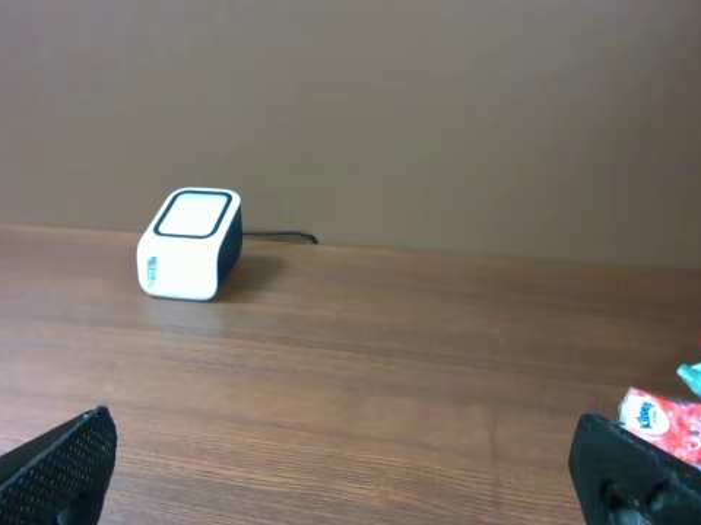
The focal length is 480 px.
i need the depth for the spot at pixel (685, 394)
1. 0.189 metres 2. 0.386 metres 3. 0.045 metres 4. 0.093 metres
2
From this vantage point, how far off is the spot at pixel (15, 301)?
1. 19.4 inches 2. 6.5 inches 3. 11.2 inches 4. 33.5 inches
1
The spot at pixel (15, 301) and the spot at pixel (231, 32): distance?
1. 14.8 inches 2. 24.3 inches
1
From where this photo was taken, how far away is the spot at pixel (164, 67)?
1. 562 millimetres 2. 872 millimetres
1
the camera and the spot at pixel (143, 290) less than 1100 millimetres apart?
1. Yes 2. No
1
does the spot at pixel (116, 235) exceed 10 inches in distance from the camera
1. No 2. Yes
2
